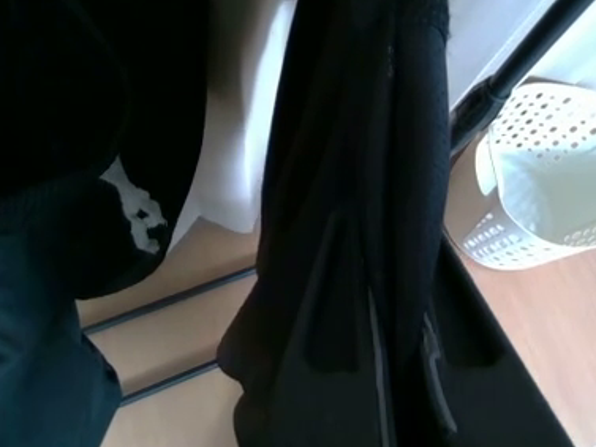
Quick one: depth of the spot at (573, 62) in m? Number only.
1.010
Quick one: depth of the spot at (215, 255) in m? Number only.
1.214
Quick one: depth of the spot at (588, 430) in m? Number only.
1.172
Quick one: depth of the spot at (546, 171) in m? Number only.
1.271
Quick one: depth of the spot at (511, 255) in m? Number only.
1.111
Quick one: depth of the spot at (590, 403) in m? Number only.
1.192
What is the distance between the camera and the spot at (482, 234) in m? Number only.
1.107
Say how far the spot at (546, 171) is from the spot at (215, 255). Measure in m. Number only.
0.844
